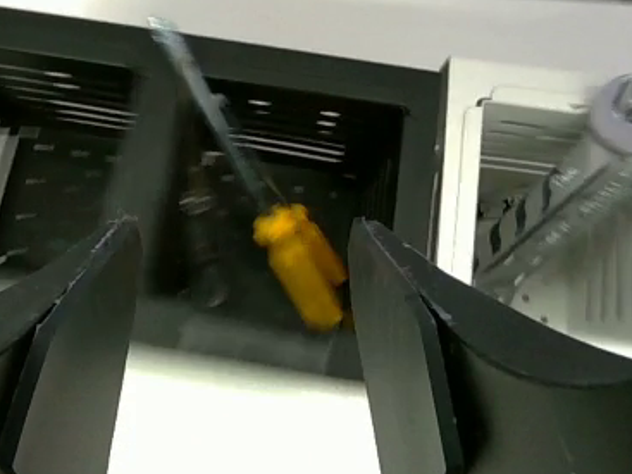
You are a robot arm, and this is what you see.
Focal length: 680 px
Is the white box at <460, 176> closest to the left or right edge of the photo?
right

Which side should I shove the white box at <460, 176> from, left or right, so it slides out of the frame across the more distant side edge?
right

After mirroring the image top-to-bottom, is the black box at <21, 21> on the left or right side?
left

